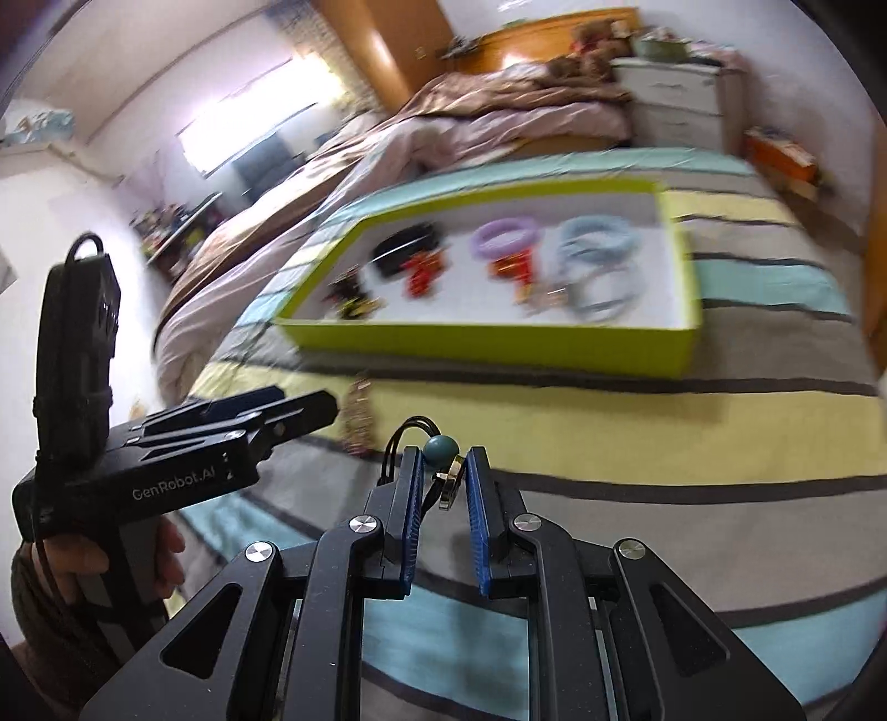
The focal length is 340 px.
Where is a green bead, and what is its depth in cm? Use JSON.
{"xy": [442, 449], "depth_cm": 11.5}
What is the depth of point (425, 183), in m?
0.393
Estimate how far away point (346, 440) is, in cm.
18.5
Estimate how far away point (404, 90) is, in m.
1.739
